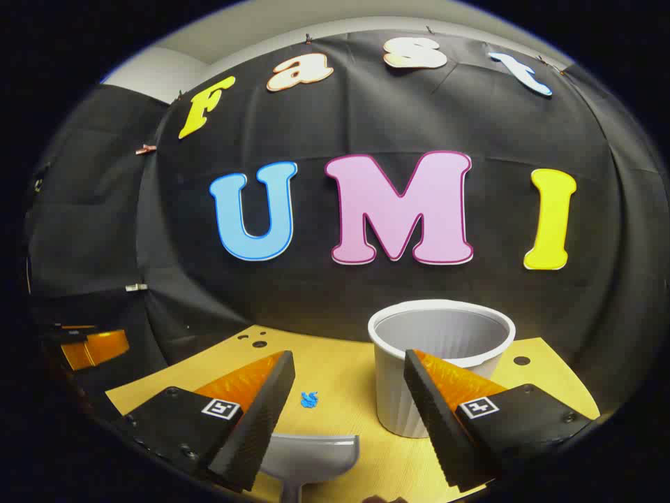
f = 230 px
Behind point 330,407, at a greater camera distance, sits point 453,281, by 4.3 in.
Taking depth into account, point 479,383 and point 165,282 are 41.2 in apart.
The 3D distance between point 477,198 and point 330,407 comes to 23.2 in.
